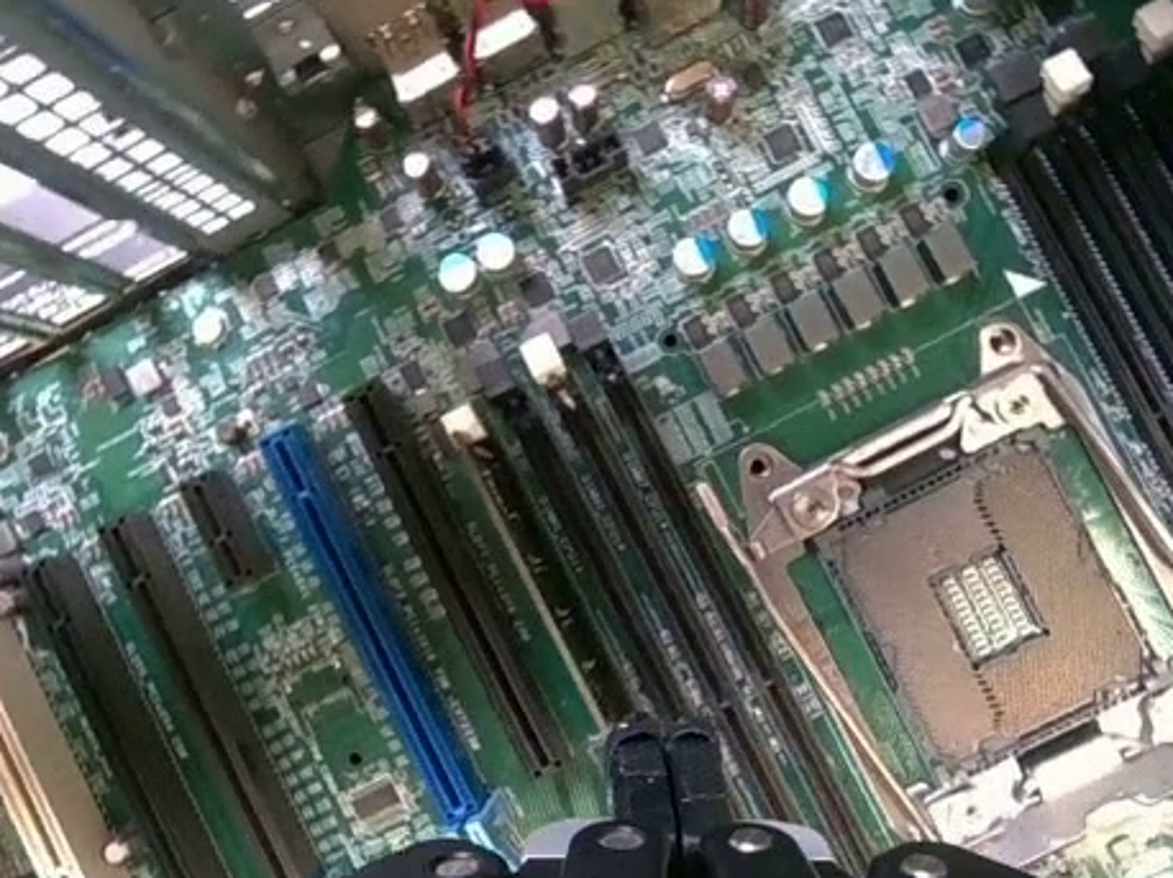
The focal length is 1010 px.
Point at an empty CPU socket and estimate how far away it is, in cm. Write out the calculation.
Location: (997, 595)
Edges: (899, 421), (1092, 808)
Size in pixels = √((1092 - 899)² + (808 - 421)²) = 432 px
Actual size ≈ 8.5 cm
Distance from the camera = focal length × actual size / size in pixels = 1010 × 8.5 / 432 = 19.9 cm
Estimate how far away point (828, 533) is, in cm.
20.7
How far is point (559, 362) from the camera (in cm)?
19.7
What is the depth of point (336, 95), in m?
0.216
